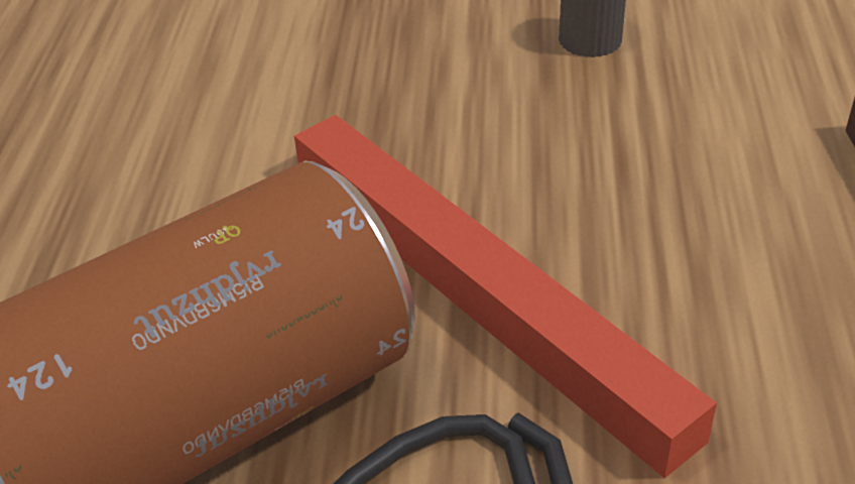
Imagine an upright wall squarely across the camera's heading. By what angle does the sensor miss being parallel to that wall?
44°.

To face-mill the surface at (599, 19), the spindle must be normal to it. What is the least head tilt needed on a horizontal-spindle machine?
1°.

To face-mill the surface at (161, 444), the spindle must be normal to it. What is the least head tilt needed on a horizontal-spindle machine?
11°.

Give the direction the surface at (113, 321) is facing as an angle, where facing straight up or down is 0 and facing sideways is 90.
19°.

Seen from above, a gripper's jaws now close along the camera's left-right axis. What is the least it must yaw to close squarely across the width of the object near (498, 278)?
38°.

